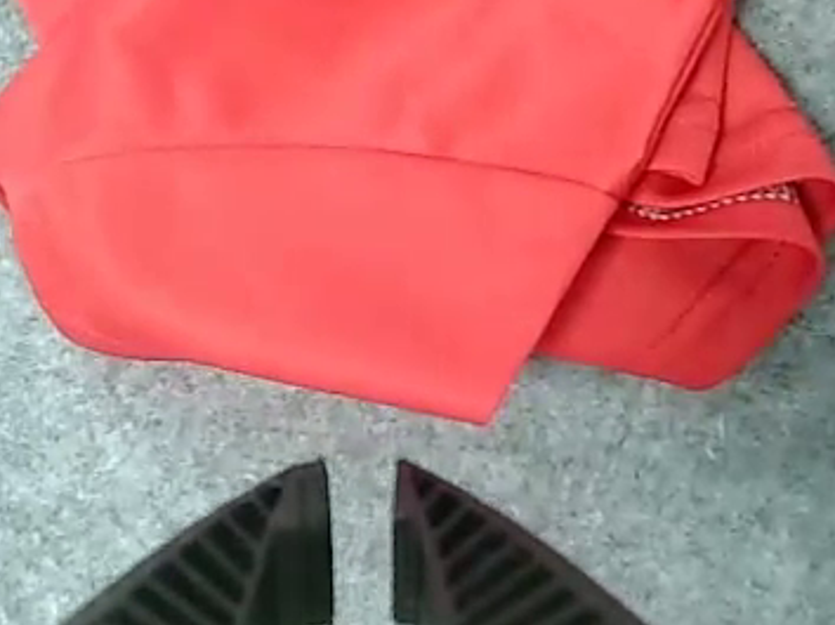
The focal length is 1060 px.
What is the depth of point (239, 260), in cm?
22.3
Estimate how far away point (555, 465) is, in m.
0.238
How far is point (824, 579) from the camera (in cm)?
22.7
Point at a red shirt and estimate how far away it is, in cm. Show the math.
Position in the image: (397, 53)
Endpoints: (10, 82), (781, 82)
Apparent span = 781 - 10 = 771 px
True span ~ 17.0 cm
Distance from the camera = focal length * true span / apparent span = 1060 * 17.0 / 771 = 23.4 cm
